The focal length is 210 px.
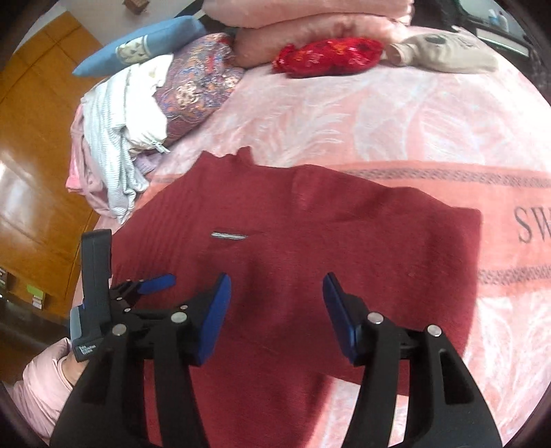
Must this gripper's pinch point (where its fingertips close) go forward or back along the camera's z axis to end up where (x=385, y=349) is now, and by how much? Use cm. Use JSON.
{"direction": "back", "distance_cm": 7.2}

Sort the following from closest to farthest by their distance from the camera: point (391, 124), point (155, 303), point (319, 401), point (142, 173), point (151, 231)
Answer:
point (319, 401) < point (391, 124) < point (155, 303) < point (151, 231) < point (142, 173)

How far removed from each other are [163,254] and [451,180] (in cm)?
41.6

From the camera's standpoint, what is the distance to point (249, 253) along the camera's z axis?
0.233 m

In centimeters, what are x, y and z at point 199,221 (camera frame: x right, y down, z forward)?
(-11.7, -0.7, 30.4)

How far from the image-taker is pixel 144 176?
22.17 inches

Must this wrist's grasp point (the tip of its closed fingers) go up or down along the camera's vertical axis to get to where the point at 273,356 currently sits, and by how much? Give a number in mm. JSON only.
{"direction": "down", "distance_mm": 82}

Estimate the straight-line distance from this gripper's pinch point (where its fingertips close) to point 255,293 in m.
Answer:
0.087

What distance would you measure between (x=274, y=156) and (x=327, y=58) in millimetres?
291

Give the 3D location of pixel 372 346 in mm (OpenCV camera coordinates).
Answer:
(36, 45, 64)

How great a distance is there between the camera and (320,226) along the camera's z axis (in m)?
0.205

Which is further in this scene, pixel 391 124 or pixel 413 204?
pixel 391 124

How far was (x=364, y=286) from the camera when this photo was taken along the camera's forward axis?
0.156m

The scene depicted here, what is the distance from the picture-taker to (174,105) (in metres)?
0.390

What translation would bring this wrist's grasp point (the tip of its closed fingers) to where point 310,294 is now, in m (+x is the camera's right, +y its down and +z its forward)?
(0.029, 0.024, 0.049)

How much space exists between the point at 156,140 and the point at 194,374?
47.2cm

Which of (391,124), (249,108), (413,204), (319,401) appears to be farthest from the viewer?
(249,108)

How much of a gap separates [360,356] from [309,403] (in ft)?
0.389

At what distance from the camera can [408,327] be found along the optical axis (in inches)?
4.94

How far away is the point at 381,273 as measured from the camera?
15.4 centimetres

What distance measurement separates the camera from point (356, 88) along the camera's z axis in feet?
0.988

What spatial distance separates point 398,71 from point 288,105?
0.243m

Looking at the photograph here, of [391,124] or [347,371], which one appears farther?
[391,124]

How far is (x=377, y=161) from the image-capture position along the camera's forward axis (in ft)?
0.718

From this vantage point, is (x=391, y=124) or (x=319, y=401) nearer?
(x=319, y=401)

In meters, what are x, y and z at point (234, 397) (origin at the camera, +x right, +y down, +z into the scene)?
(-0.043, 0.178, 0.163)

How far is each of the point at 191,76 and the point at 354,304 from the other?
517 millimetres
